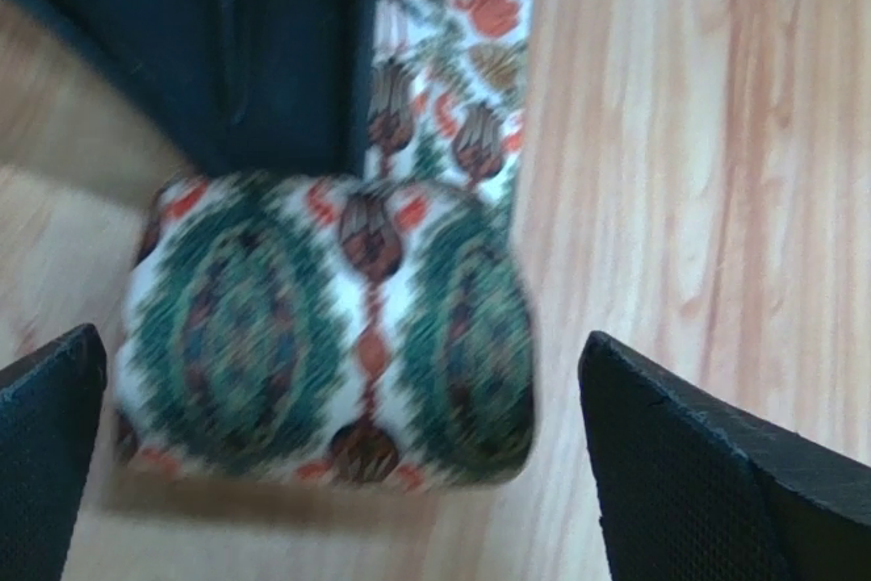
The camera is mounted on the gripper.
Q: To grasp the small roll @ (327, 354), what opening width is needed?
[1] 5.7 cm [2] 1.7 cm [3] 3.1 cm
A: [1]
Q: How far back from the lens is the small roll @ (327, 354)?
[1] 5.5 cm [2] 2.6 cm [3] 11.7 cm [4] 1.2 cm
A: [3]
